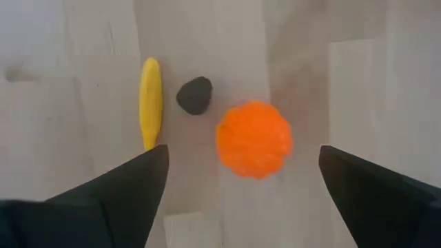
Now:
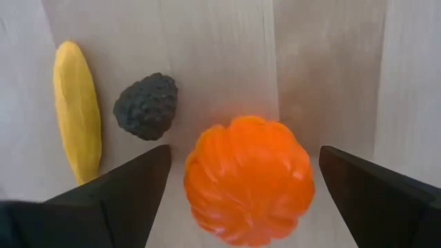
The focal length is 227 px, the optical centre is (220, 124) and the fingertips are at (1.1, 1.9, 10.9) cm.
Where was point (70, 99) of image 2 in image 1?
[149, 90]
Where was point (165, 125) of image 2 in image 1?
[206, 105]
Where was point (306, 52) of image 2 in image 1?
[285, 70]
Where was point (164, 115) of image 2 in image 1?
[206, 99]
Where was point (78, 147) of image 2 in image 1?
[149, 119]
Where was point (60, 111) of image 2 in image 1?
[142, 97]
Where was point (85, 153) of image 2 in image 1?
[152, 124]
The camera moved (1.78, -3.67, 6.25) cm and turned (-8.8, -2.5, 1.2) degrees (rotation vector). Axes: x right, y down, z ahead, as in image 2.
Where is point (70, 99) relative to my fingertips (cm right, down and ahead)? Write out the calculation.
Match in image 1: (149, 90)
Lens distortion: small
Without the rotation = (149, 90) rotated by (8.8, 2.5, -1.2) degrees = (156, 55)
Parallax in x = 156 - 70 = 86 px
Pixels from centre = 156 - 220 = -64 px
Depth = (focal length * move right - pixels from centre * move ahead) / parallax = (227 * 1.78 - (-64) * 6.25) / 86 = (404.06 - (-400)) / 86 = 804.06 / 86 = 9.3 cm
Right of the camera = (x - centre x) * depth / focal length = (70 - 220) * 9.3 / 227 = -6.1 cm
Down from the camera = (y - centre y) * depth / focal length = (99 - 124) * 9.3 / 227 = -1.0 cm
Offset = (right, down, depth) - fingertips = (-6.1, -1.0, 9.3) - (1.1, 1.9, 10.9) = (-7.2, -2.9, -1.6) cm
Would closing now pinch that exact spot? no
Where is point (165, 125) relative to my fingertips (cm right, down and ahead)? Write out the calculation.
Match in image 1: (206, 105)
Lens distortion: small
Without the rotation = (206, 105) rotated by (8.8, 2.5, -1.2) degrees = (215, 69)
Parallax in y = 69 - 125 = -56 px
Pixels from centre = 69 - 124 = -55 px
Depth = (focal length * move down - pixels from centre * move ahead) / parallax = (227 * (-3.67) - (-55) * 6.25) / (-56) = (-833.09 - (-343.75)) / (-56) = -489.34 / (-56) = 8.7 cm
Right of the camera = (x - centre x) * depth / focal length = (165 - 220) * 8.7 / 227 = -2.1 cm
Down from the camera = (y - centre y) * depth / focal length = (125 - 124) * 8.7 / 227 = 0.0 cm
Offset = (right, down, depth) - fingertips = (-2.1, 0.0, 8.7) - (1.1, 1.9, 10.9) = (-3.2, -1.9, -2.2) cm
Would closing now pinch that exact spot? no
